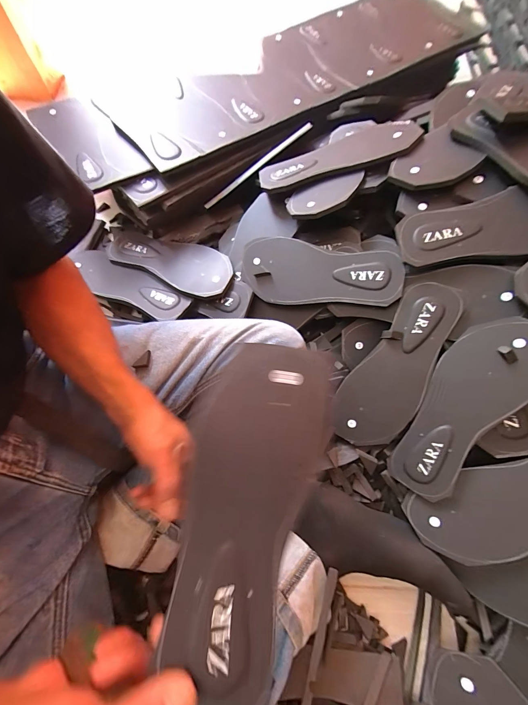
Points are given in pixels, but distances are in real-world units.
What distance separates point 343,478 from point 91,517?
1.082 feet

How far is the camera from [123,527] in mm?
366

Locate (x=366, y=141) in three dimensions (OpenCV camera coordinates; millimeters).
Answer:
(162, -333, 490)

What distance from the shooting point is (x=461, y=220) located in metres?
0.400

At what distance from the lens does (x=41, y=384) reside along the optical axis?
0.343m

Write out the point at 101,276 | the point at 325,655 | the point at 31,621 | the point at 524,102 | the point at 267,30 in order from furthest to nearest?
the point at 267,30
the point at 101,276
the point at 524,102
the point at 325,655
the point at 31,621

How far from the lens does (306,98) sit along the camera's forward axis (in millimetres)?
596

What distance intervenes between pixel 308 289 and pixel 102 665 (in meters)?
0.452

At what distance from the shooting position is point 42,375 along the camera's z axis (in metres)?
0.352

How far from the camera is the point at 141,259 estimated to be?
0.544 meters

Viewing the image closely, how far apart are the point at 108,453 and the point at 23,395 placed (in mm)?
111

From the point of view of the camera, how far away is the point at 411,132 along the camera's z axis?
462 mm

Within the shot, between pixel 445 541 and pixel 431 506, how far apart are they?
0.129ft

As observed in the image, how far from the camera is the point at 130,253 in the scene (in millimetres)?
560

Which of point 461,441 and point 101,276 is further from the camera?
point 101,276

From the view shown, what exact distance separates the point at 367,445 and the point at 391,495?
0.270 ft

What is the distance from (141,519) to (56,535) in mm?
92

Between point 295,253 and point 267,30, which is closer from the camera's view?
point 295,253

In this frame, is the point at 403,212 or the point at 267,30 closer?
the point at 403,212

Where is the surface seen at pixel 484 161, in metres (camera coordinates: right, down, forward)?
(0.298, -0.258, 0.421)

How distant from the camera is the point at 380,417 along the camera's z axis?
0.421m

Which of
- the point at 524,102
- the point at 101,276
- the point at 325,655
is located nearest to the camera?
the point at 325,655

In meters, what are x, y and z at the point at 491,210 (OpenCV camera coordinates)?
(0.288, -0.178, 0.391)
